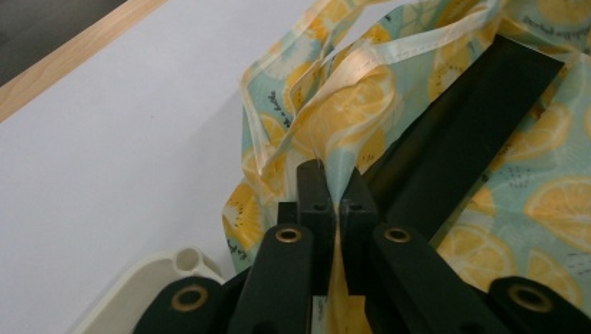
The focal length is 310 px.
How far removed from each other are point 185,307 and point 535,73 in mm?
240

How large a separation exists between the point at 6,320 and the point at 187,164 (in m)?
0.147

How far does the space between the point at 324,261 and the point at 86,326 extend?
0.146m

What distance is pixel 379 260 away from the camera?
0.069 meters

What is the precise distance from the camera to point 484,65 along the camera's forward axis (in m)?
0.202

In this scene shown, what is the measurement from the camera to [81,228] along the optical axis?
22.1cm

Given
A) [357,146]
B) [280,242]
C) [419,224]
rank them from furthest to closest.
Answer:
1. [419,224]
2. [357,146]
3. [280,242]

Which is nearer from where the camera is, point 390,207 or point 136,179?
point 390,207

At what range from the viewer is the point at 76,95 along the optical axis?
28.9 centimetres

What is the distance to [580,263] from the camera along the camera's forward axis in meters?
0.153

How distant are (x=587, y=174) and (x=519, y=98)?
5.5 centimetres

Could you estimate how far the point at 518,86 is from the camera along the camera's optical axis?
0.636 feet

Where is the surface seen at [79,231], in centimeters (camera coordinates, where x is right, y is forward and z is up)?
(-15.5, 22.0, -4.6)

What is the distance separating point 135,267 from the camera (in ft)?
0.551

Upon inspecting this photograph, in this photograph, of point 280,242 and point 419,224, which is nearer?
point 280,242

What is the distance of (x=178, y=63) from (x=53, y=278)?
8.06 inches

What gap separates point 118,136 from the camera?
260 millimetres

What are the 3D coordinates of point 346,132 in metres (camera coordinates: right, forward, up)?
(0.016, 0.099, 0.011)

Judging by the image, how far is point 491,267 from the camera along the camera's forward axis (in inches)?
6.34

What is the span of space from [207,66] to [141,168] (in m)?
0.116

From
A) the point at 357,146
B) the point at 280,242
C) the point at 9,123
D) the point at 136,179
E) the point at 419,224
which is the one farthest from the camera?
the point at 9,123

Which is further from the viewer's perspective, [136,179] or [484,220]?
[136,179]

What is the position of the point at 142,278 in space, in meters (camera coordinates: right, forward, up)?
(-0.085, 0.171, -0.062)
